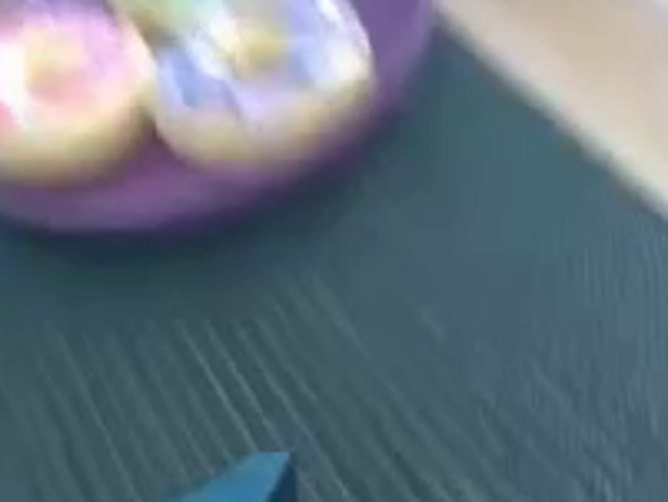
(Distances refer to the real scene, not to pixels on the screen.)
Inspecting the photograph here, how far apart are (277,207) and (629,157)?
123 millimetres

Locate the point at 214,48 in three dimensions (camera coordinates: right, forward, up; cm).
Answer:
(-4.1, 40.5, 7.2)

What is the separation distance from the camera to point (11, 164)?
0.399 m

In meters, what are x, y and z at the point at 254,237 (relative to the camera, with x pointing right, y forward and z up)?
(-0.026, 0.380, 0.004)

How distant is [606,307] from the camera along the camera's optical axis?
1.044ft

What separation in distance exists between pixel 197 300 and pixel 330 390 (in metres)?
0.065

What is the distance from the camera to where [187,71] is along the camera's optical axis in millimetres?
397

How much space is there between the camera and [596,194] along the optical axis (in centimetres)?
35.2

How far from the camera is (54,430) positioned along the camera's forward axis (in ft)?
1.118

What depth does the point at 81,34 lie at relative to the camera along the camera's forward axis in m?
0.428

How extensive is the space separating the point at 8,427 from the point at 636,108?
0.768 ft

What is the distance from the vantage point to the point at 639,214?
341mm

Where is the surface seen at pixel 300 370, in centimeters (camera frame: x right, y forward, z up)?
(-0.9, 33.2, -3.7)

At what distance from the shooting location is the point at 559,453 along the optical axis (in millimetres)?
287

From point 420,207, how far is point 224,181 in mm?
68

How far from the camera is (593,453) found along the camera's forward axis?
28.4 cm
